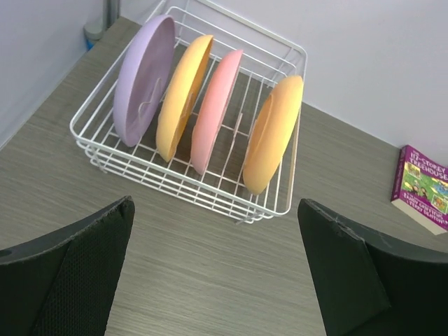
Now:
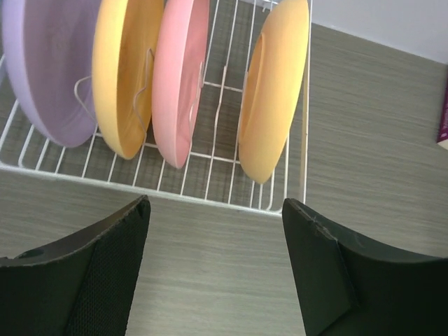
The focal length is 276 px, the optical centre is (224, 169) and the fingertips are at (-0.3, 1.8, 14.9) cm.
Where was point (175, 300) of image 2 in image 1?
[177, 283]
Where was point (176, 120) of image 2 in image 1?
[212, 139]
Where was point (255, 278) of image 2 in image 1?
[243, 278]
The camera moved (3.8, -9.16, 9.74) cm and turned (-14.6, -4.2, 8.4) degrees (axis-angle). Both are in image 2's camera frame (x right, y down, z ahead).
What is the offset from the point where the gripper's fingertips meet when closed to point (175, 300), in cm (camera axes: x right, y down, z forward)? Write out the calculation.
Match in image 1: (177, 283)
Lens distortion: small
With the camera's turn undone = (177, 283) rotated by (14.6, 4.2, -8.4) degrees = (211, 210)
Disparity in y = 210 − 300 = -90 px
Pixels from centre = 210 − 169 = 41 px
Depth = (focal length × move down − pixels from centre × move ahead) ÷ disparity = (276 × (-9.16) − 41 × 9.74) ÷ (-90) = (-2528.16 − 399.34) ÷ (-90) = -2927.5 ÷ (-90) = 32.5 cm
Right of the camera ≈ -5.9 cm
Down from the camera ≈ 15.6 cm
From the fingertips = (right, down, depth) − fingertips = (-5.9, 15.6, 32.5) − (-0.3, 1.8, 14.9) = (-5.6, 13.8, 17.6) cm
Between the fingers? no
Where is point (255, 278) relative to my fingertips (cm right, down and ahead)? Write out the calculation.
Match in image 1: (243, 278)
Lens distortion: small
With the camera's turn undone = (243, 278) rotated by (14.6, 4.2, -8.4) degrees = (272, 198)
Disparity in y = 198 − 278 = -80 px
Pixels from centre = 198 − 169 = 29 px
Depth = (focal length × move down − pixels from centre × move ahead) ÷ disparity = (276 × (-9.16) − 29 × 9.74) ÷ (-80) = (-2528.16 − 282.46) ÷ (-80) = -2810.62 ÷ (-80) = 35.1 cm
Right of the camera = (x − centre x) × depth ÷ focal length = (255 − 224) × 35.1 ÷ 276 = 3.9 cm
Down from the camera = (y − centre y) × depth ÷ focal length = (278 − 169) × 35.1 ÷ 276 = 13.9 cm
From the fingertips = (right, down, depth) − fingertips = (3.9, 13.9, 35.1) − (-0.3, 1.8, 14.9) = (4.2, 12.1, 20.2) cm
Between the fingers? no
